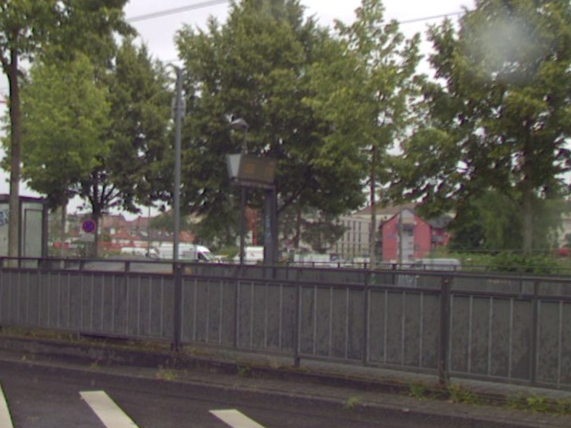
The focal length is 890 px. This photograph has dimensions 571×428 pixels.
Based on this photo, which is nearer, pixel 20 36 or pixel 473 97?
pixel 20 36

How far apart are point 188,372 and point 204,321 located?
0.75 m

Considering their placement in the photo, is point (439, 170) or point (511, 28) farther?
point (439, 170)

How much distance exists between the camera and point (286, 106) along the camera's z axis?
32.9 metres

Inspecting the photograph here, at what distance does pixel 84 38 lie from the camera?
11.8 meters

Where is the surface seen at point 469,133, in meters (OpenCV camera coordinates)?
(5.94, -2.60, 31.31)

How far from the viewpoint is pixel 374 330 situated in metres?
8.24

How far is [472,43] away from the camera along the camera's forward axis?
30285mm

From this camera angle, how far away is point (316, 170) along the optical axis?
35.3m

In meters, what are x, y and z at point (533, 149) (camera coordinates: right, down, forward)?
(8.07, -2.09, 31.79)

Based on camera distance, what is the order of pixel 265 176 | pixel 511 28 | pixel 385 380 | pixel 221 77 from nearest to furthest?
pixel 385 380 → pixel 265 176 → pixel 511 28 → pixel 221 77

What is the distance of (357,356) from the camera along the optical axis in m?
8.30

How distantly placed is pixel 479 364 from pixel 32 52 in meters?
6.19

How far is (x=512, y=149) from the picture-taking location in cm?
3069

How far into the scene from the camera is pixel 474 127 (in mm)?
32005

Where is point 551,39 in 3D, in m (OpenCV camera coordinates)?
(8.01, -5.23, 29.55)

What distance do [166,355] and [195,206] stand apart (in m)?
28.4

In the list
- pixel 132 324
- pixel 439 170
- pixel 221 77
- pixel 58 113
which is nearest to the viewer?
pixel 132 324

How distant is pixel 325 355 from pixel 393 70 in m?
12.5

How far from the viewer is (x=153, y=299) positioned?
372 inches

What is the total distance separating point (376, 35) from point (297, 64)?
12035mm

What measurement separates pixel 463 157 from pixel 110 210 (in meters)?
16.2

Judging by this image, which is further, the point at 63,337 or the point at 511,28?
the point at 511,28
